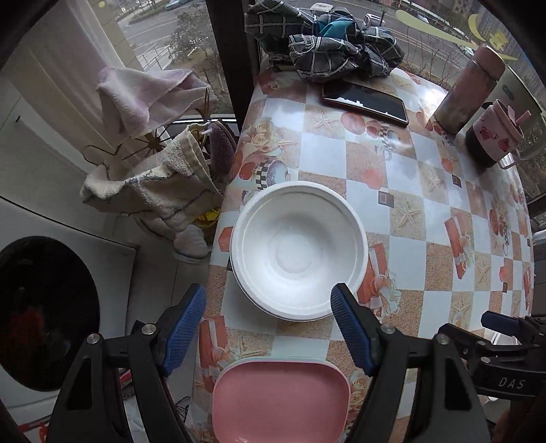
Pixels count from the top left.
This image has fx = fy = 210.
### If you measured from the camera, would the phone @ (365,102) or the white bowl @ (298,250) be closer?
the white bowl

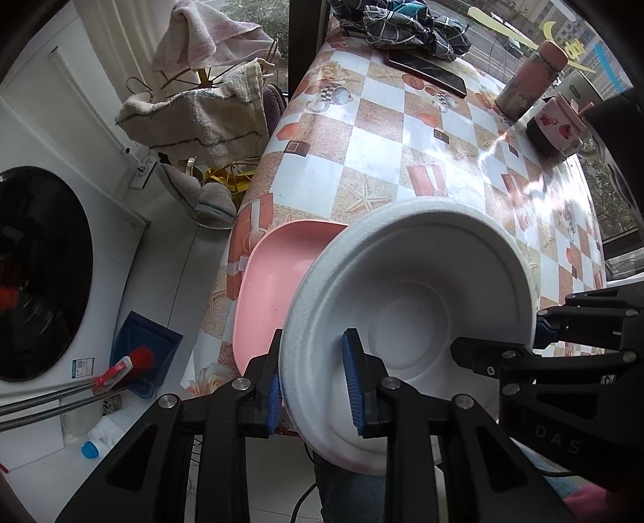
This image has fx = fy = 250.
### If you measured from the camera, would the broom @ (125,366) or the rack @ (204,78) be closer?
the rack

